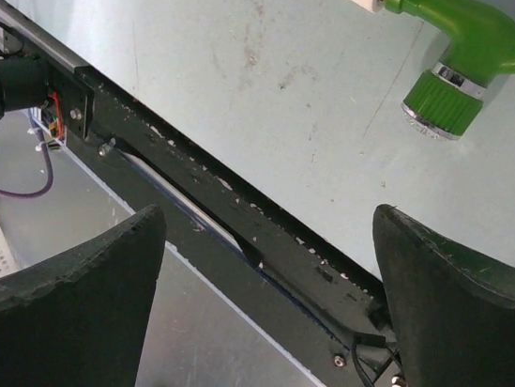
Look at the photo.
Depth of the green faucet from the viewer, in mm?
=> approx. 203 mm
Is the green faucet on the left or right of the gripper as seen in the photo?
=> right
